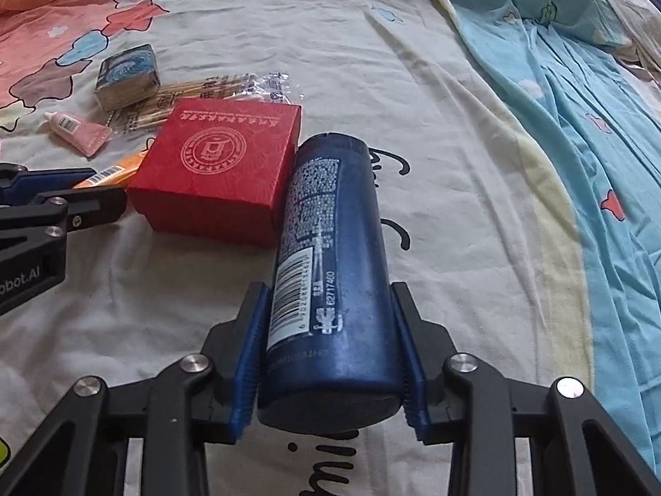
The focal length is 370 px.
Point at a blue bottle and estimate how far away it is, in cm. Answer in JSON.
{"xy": [331, 374], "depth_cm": 7.9}
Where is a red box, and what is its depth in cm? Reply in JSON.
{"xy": [214, 172], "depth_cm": 15.7}
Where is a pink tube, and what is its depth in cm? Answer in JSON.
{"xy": [82, 134], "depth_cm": 20.7}
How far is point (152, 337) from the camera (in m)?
0.144
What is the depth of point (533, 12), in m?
0.413
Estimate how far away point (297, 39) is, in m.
0.302
